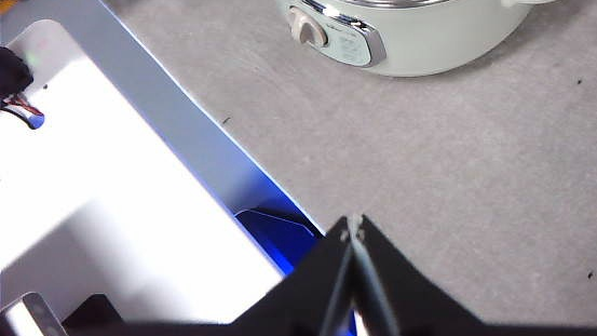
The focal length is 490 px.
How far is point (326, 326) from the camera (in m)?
0.084
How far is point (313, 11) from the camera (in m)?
0.366
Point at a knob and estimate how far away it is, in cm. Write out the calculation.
Pixel: (306, 30)
Opposite edges: (288, 13), (322, 47)
Apparent span = sqrt((322 - 288)**2 + (47 - 13)**2) = 48 px
Real span ~ 3.8 cm
Distance from the camera = focal length * real span / apparent span = 490 * 3.8 / 48 = 38.8 cm
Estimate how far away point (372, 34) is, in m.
0.361
